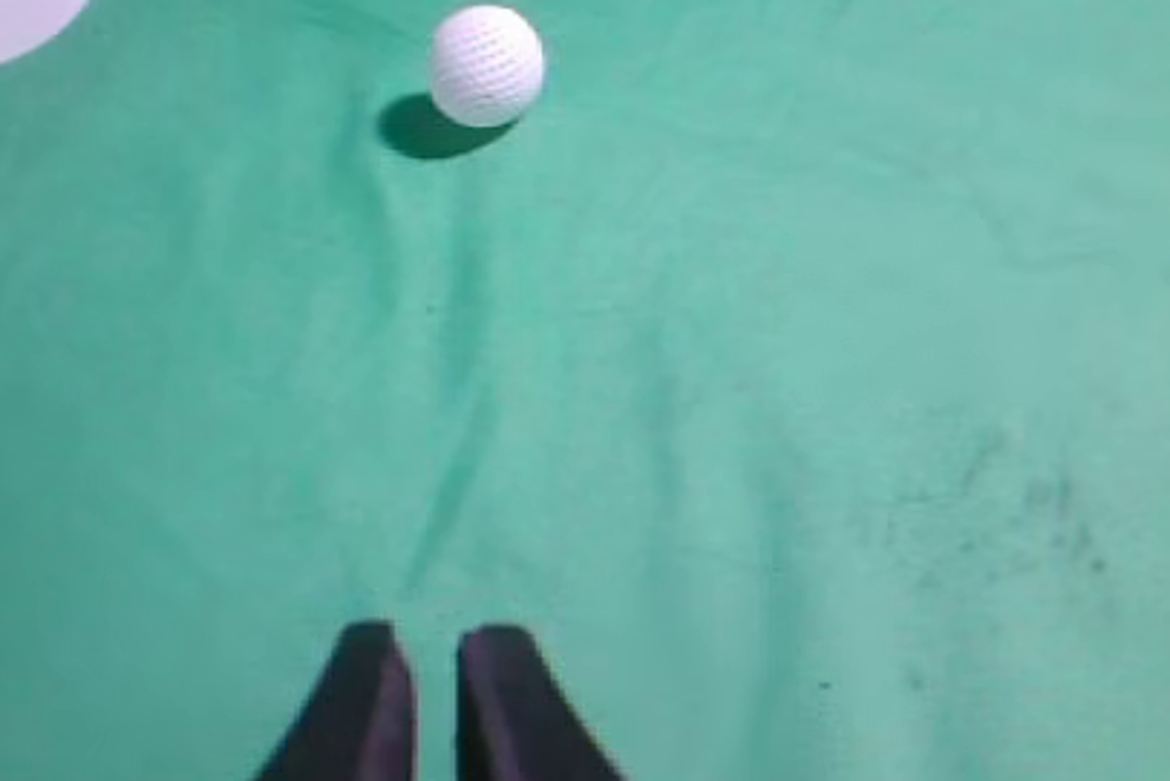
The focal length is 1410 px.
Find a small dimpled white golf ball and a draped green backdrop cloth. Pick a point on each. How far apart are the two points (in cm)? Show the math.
Small dimpled white golf ball: at (488, 53), depth ≈ 47.2 cm
Draped green backdrop cloth: at (865, 370), depth ≈ 39.4 cm
Offset in the image plane ≈ 14.4 cm
Depth offset = 47.2 − 39.4 = 7.8 cm
Total distance = √(offset in the image plane² + depth offset²) = √(14.4² + 7.8²) = 16.4 cm
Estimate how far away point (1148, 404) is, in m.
0.365
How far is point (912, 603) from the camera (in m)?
0.342
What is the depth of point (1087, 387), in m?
0.373
